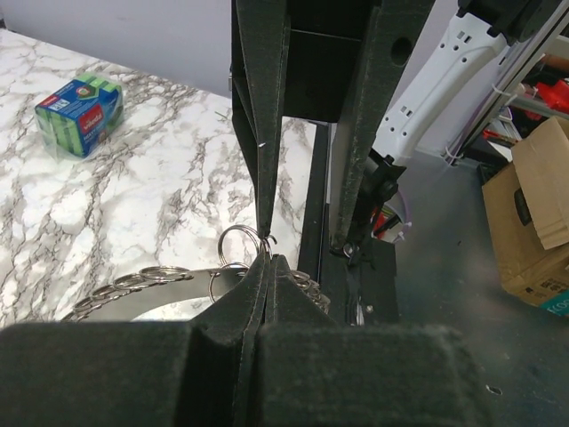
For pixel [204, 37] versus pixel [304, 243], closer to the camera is pixel [304, 243].
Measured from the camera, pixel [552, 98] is 1206 mm away.
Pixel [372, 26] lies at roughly 129 mm from the camera.
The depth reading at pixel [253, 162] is 169 mm.
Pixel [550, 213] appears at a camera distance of 516 mm.
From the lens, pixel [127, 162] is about 567 mm away.
